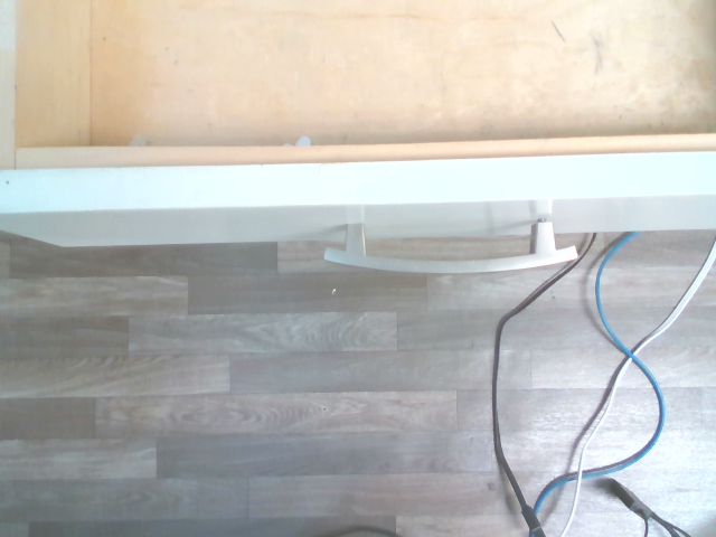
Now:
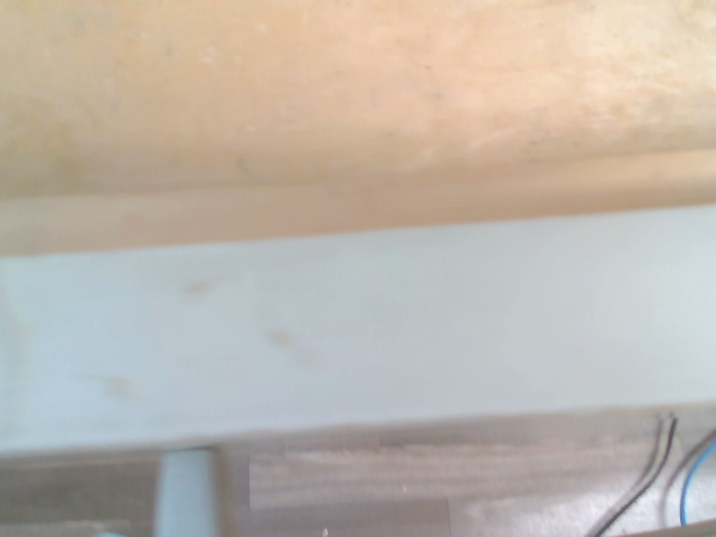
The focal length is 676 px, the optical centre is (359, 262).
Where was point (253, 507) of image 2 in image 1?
[280, 271]
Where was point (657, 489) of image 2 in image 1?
[581, 268]
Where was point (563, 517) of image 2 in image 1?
[510, 286]
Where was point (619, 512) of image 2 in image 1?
[550, 283]
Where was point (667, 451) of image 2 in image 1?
[590, 243]
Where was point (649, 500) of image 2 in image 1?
[574, 276]
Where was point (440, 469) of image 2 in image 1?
[421, 249]
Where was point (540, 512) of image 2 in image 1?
[493, 282]
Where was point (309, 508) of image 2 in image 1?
[322, 273]
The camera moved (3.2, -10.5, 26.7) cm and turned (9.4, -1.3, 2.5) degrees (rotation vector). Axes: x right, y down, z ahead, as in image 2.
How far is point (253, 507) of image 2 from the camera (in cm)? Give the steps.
In image 1: (280, 271)
Lens distortion: small
Corrected for the turn = (280, 271) rotated by (-9.4, 1.3, -2.5) degrees = (297, 386)
Disparity in y = 386 - 507 = -121 px
Pixels from centre = 386 - 262 = 124 px
Depth = (focal length * move down - pixels from centre * move ahead) / disparity = (676 * (-10.5) - 124 * 26.7) / (-121) = (-7098 - 3310.8) / (-121) = -10408.8 / (-121) = 86.0 cm
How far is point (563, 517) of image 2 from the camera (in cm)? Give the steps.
In image 1: (510, 286)
Lens distortion: small
Corrected for the turn = (510, 286) rotated by (-9.4, 1.3, -2.5) degrees = (533, 392)
Disparity in y = 392 - 517 = -125 px
Pixels from centre = 392 - 262 = 130 px
Depth = (focal length * move down - pixels from centre * move ahead) / disparity = (676 * (-10.5) - 130 * 26.7) / (-125) = (-7098 - 3471) / (-125) = -10569 / (-125) = 84.6 cm
